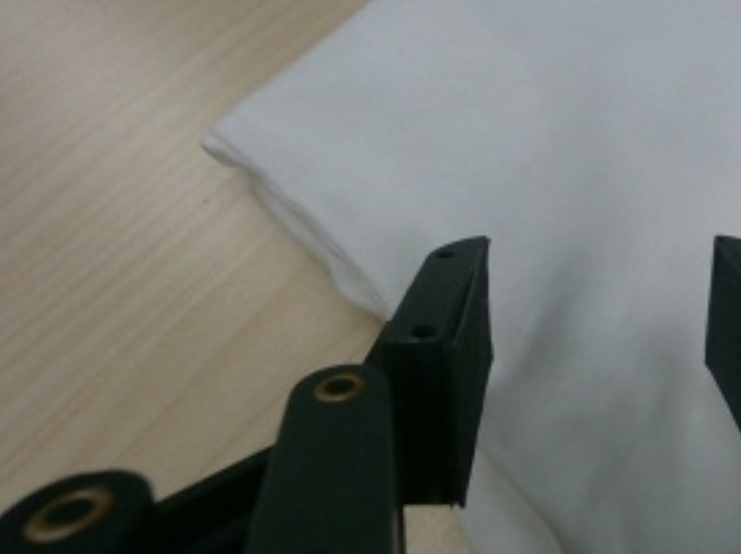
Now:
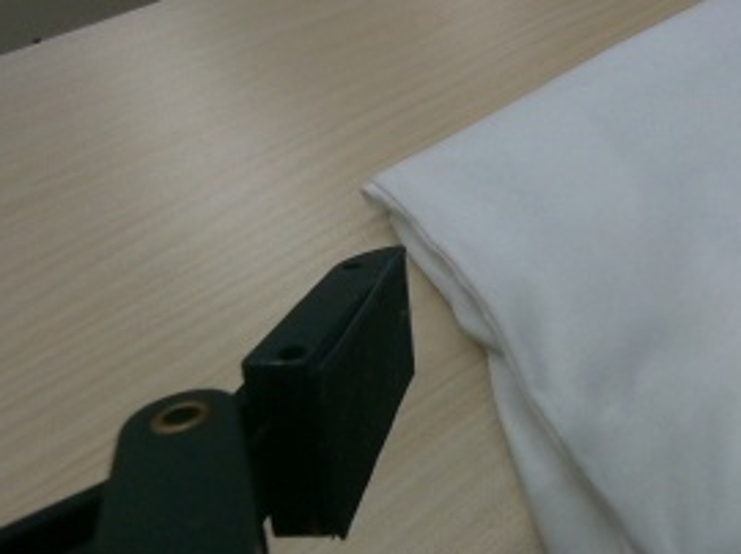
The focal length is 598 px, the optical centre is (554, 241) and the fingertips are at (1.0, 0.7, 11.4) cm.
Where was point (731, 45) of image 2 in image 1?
out of view
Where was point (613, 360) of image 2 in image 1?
[530, 312]
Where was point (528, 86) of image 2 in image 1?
out of view
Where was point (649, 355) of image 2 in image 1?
[573, 297]
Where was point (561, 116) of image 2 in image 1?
[434, 7]
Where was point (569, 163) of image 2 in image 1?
[450, 66]
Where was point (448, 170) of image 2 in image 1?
[302, 101]
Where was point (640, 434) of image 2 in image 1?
[573, 402]
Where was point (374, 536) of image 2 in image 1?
out of view
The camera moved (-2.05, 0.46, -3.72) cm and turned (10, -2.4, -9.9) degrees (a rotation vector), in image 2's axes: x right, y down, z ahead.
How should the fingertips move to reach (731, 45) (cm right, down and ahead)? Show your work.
In image 1: out of view, so can't triangulate
Depth by eye ≈ 25.4 cm
Right of the camera = (x − centre x) × depth ÷ focal length = (731 − 554) × 25.4 ÷ 598 = 7.5 cm
Down from the camera = (y − centre y) × depth ÷ focal length = (45 − 241) × 25.4 ÷ 598 = -8.3 cm
From the fingertips = (right, down, depth) − fingertips = (7.5, -8.3, 25.4) − (1.0, 0.7, 11.4) = (6.5, -9.0, 14.0) cm
If I closed now, would that point be between the fingertips? no
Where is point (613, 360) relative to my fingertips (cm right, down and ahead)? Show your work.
In image 1: (530, 312)
Lens distortion: small
With the camera's turn undone = (530, 312) rotated by (-10, 2.4, 9.9) degrees = (533, 417)
Parallax in x = 533 − 613 = -80 px
Pixels from centre = 533 − 554 = -21 px
Depth = (focal length × move right − pixels from centre × move ahead) ÷ parallax = (598 × (-2.05) − (-21) × (-3.72)) ÷ (-80) = (-1225.9 − 78.12) ÷ (-80) = -1304.02 ÷ (-80) = 16.3 cm
Right of the camera = (x − centre x) × depth ÷ focal length = (613 − 554) × 16.3 ÷ 598 = 1.6 cm
Down from the camera = (y − centre y) × depth ÷ focal length = (360 − 241) × 16.3 ÷ 598 = 3.2 cm
From the fingertips = (right, down, depth) − fingertips = (1.6, 3.2, 16.3) − (1.0, 0.7, 11.4) = (0.6, 2.5, 4.9) cm
If I closed now, would that point be between the fingertips? no
